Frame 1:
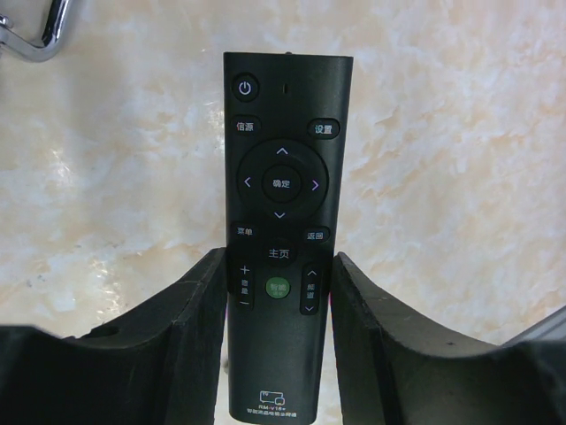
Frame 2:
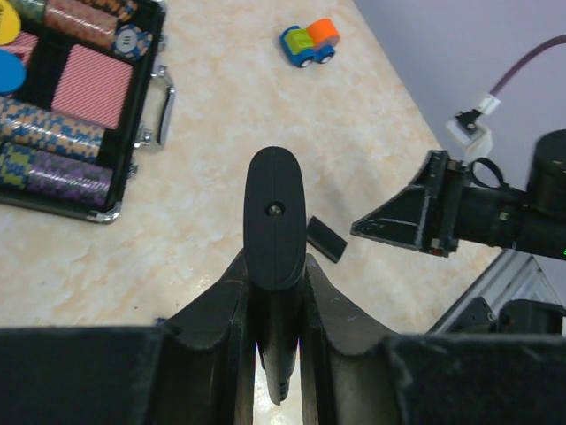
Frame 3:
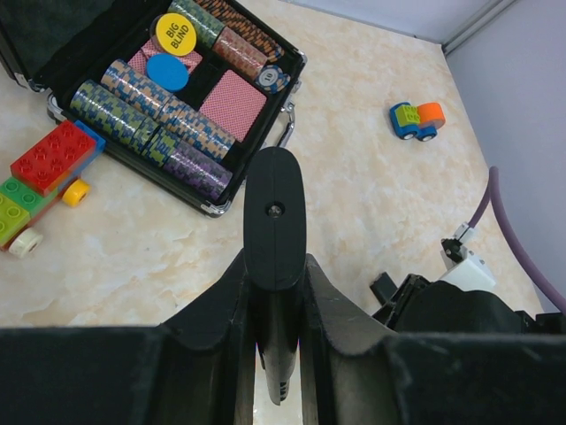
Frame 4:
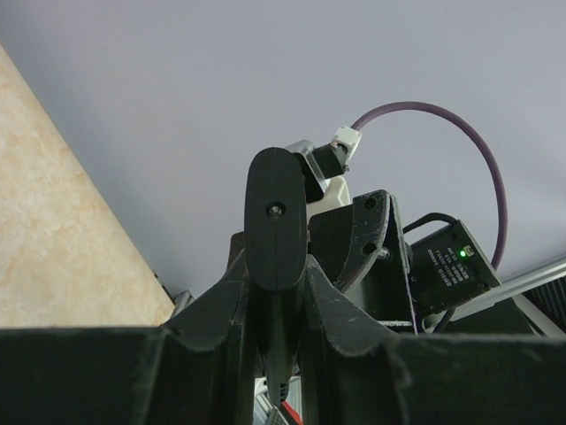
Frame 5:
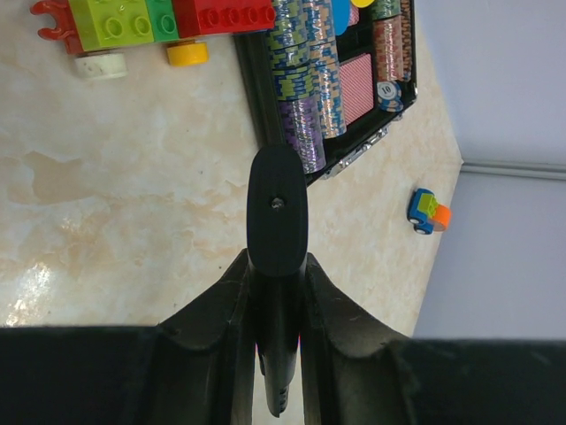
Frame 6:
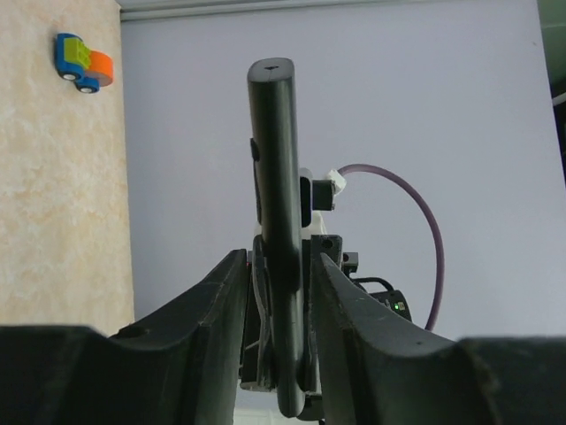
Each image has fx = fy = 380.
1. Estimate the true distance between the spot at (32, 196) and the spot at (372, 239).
63.1 cm
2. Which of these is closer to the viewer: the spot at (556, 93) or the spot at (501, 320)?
the spot at (501, 320)
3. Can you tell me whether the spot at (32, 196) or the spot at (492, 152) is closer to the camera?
the spot at (32, 196)
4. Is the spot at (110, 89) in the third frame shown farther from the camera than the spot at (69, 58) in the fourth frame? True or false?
false
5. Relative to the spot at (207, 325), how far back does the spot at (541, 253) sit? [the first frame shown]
35.2 cm
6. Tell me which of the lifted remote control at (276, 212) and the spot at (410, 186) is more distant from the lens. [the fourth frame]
the spot at (410, 186)
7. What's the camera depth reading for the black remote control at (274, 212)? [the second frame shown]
9.4 cm
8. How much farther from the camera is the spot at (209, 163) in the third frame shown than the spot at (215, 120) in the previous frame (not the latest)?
10.7 cm
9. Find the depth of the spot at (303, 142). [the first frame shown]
11.9 cm
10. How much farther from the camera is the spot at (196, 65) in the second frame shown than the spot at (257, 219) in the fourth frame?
42.6 cm
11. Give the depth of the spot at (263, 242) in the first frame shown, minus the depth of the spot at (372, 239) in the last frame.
-70.1 cm
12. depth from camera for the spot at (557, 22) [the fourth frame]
67.8 cm
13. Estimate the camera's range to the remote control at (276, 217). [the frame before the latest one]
9.3 cm
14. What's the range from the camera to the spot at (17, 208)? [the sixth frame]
43.2 cm
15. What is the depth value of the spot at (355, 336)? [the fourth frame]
7.6 cm
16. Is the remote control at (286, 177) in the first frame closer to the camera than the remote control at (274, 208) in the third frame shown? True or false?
false
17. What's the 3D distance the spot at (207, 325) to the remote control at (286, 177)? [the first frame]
5.1 cm
